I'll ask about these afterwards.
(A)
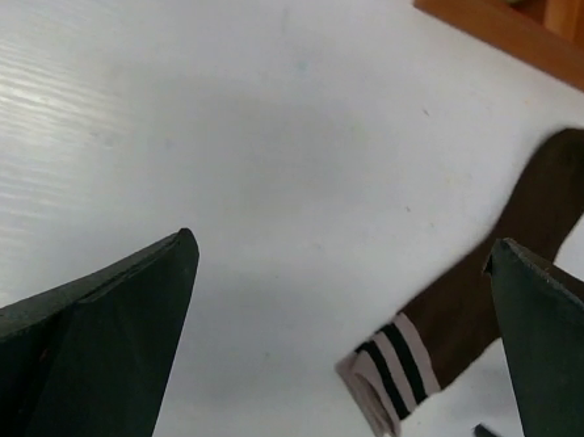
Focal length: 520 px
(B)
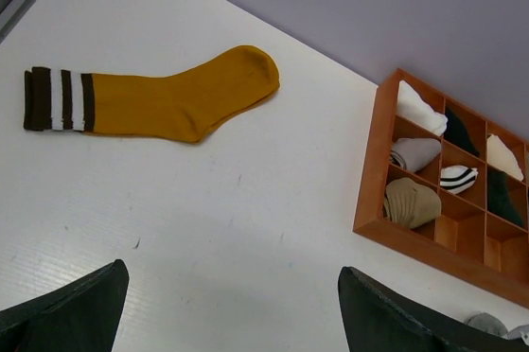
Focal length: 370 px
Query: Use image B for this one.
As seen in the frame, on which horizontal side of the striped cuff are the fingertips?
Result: right
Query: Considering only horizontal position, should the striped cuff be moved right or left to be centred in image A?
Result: left
